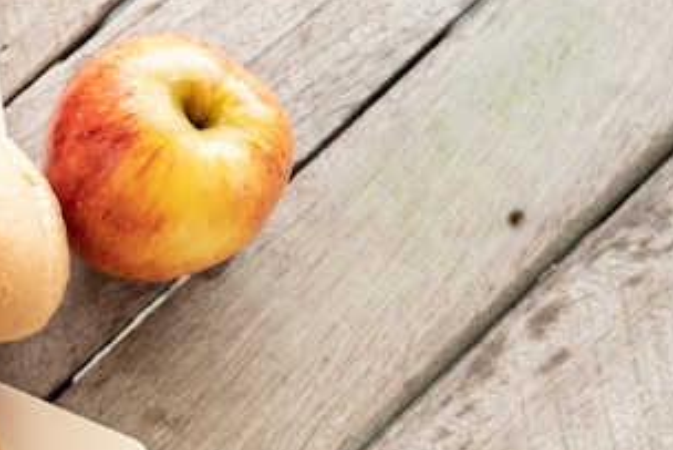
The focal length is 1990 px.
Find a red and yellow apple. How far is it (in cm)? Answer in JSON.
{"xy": [164, 156], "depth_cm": 53.1}
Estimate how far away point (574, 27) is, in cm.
60.0
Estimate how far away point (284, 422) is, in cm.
59.2
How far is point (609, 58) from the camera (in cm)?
59.9
